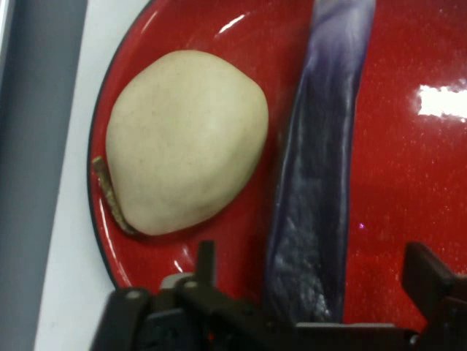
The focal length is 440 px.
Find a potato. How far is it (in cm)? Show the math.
Location: (187, 140)
Edge pixels: (112, 108), (246, 183)
Size in the image = sqrt((246 - 112)^2 + (183 - 108)^2) = 154 px
Actual size ≈ 7.6 cm
Distance from the camera = focal length * actual size / size in the image = 440 * 7.6 / 154 = 21.7 cm
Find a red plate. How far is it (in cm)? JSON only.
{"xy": [408, 183], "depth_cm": 22.9}
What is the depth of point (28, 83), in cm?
28.7
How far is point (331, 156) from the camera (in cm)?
20.8
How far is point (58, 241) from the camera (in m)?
0.266
